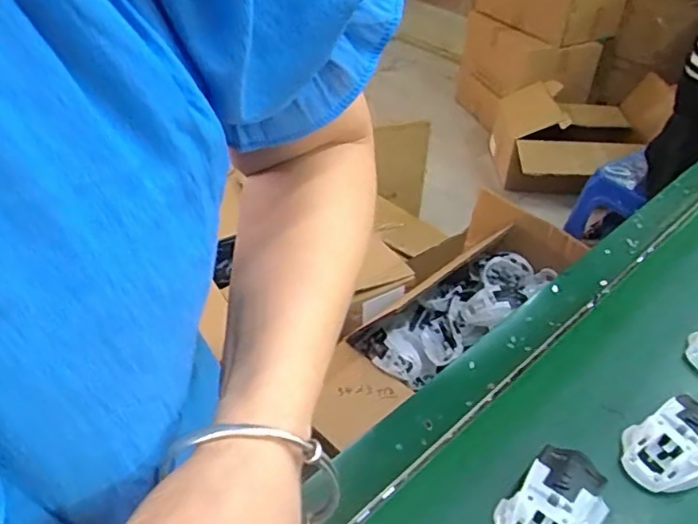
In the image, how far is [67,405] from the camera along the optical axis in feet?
0.53

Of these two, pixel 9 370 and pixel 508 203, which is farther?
pixel 508 203

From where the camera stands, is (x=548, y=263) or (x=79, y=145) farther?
(x=548, y=263)

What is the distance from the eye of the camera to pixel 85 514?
193 mm

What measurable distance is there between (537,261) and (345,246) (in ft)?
2.84

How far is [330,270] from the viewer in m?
0.27

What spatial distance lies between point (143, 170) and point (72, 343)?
4.8cm

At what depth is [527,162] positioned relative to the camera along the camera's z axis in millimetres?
2068

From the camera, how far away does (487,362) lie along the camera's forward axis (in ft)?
1.89

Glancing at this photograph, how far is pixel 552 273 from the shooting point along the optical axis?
1052mm

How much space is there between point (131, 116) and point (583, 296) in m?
0.61

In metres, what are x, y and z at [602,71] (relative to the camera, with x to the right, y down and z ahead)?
(0.921, -0.691, 2.129)

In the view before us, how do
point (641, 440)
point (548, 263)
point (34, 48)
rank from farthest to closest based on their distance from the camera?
point (548, 263), point (641, 440), point (34, 48)

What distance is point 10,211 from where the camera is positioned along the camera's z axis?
0.443 feet

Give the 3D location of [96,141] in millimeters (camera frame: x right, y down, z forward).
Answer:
(-61, -29, 148)

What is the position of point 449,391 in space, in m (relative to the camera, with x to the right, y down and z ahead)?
(0.095, 0.123, 0.551)

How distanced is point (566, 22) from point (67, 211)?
2163mm

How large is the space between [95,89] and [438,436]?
0.44 meters

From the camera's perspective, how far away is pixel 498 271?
1.08 metres

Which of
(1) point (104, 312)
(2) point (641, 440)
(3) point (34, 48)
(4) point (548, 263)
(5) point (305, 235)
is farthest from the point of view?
(4) point (548, 263)

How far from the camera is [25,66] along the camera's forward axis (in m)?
0.13
